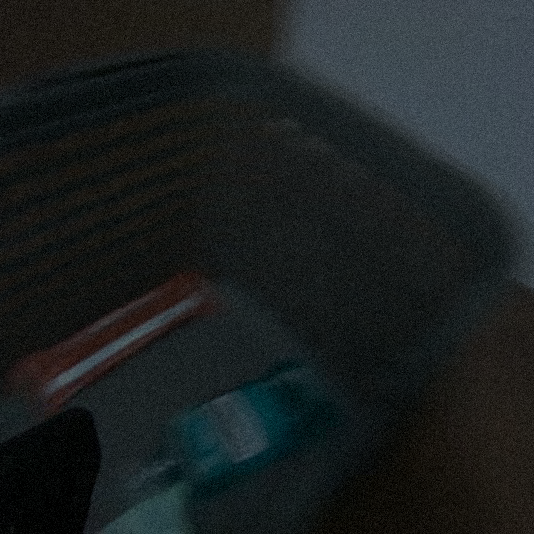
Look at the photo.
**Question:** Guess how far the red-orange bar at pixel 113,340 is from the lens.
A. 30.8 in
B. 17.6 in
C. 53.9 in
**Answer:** B

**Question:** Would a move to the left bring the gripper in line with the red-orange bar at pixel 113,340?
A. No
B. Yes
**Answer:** B

